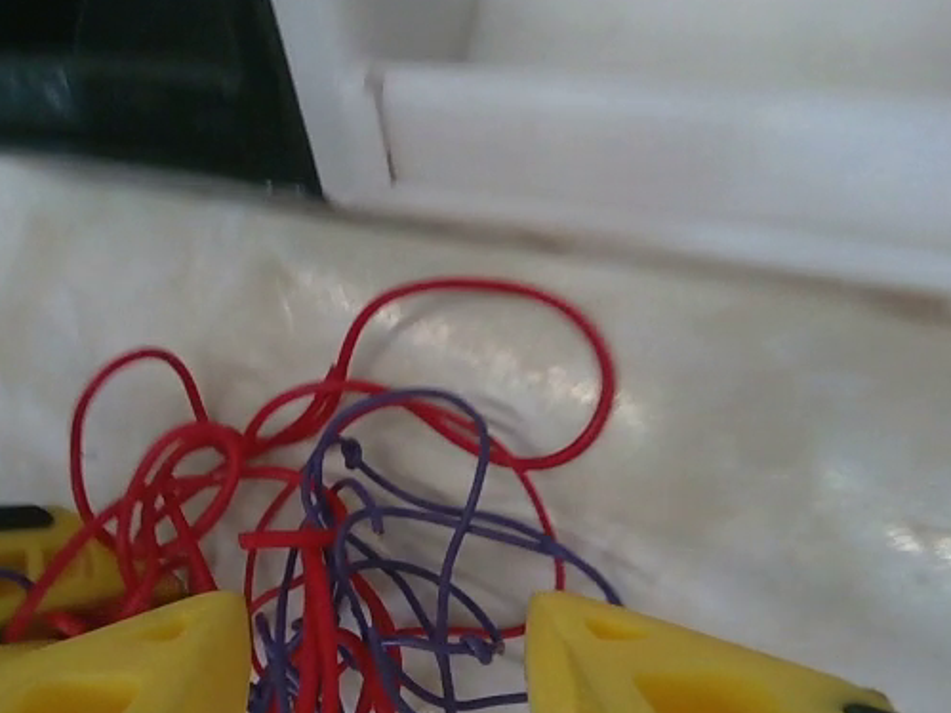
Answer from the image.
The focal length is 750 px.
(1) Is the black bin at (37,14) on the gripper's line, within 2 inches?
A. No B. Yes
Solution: A
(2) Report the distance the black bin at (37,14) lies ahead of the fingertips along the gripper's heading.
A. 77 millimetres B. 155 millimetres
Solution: B
